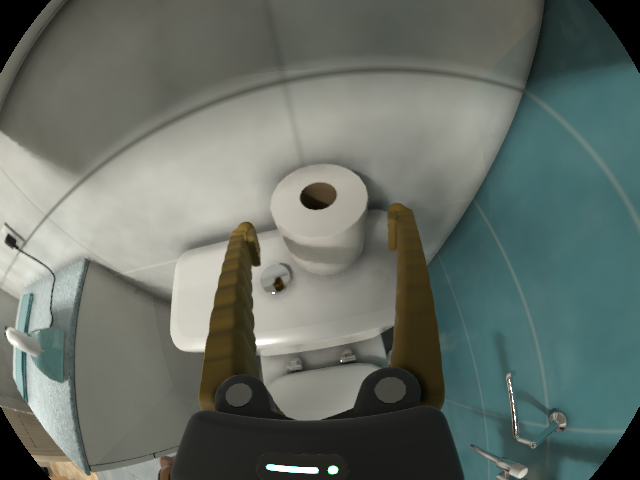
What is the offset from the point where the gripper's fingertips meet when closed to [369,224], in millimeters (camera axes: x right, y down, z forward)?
(70, -11, 79)

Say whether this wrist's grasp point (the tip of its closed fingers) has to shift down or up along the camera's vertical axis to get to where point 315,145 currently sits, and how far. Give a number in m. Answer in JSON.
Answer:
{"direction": "up", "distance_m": 0.096}

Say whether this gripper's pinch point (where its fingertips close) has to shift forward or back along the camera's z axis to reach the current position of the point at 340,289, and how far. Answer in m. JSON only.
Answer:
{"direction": "forward", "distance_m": 0.035}

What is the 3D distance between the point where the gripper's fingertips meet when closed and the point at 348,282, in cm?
8.4

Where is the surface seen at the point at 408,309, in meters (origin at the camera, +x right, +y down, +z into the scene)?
(0.038, 0.030, 0.085)

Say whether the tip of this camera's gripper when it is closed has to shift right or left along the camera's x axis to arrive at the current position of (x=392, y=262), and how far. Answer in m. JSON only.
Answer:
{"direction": "right", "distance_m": 0.095}

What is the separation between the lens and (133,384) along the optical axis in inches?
12.43

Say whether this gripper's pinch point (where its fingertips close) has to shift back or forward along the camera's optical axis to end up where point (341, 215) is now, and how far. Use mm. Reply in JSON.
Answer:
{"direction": "back", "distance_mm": 25}

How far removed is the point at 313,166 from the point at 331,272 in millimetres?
133

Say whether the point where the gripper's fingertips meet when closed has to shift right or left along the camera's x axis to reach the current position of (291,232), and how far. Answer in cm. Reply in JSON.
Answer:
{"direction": "left", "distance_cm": 2.9}

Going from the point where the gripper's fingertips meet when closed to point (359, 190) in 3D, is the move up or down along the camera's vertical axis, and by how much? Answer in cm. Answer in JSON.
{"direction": "up", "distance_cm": 4.0}

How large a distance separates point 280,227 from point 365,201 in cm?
8.9

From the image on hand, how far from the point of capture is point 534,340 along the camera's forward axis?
0.216 meters

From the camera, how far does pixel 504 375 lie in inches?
11.11

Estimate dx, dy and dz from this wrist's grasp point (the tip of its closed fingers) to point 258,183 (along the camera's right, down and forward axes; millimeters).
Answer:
(-81, -61, 32)

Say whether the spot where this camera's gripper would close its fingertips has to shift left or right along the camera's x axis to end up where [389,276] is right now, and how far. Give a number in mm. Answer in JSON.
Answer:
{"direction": "right", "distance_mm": 88}

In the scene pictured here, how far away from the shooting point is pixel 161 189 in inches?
9.08

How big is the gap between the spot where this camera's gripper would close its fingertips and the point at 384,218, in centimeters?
12.7

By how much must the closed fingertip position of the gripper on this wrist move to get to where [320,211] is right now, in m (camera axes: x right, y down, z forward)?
(-0.002, -0.016, -0.019)

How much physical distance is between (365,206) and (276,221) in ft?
0.296
